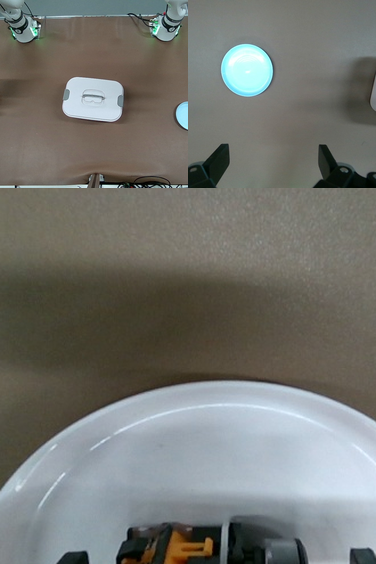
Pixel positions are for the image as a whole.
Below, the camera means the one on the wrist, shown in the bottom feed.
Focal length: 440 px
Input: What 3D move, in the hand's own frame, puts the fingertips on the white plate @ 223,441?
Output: Go 0 cm to the right, 4 cm up and 0 cm back.
